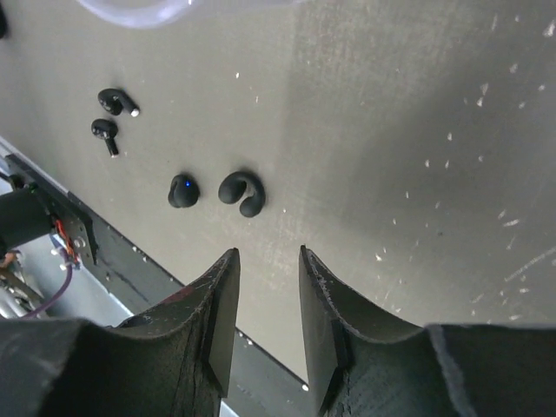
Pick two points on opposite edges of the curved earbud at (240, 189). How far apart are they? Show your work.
Real size ≈ 2.6 cm
Edges: (224, 179), (263, 204)
Size in the image = √((263 - 224)² + (204 - 179)²) = 46 px
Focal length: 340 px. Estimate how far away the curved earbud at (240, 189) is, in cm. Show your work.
Depth = focal length × real size / size in the image = 340 × 2.6 / 46 = 19.2 cm
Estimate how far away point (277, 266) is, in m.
0.209
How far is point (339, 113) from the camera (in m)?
0.143
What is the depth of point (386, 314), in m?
0.083
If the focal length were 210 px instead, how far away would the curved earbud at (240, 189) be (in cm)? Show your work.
Depth = focal length × real size / size in the image = 210 × 2.6 / 46 = 11.9 cm
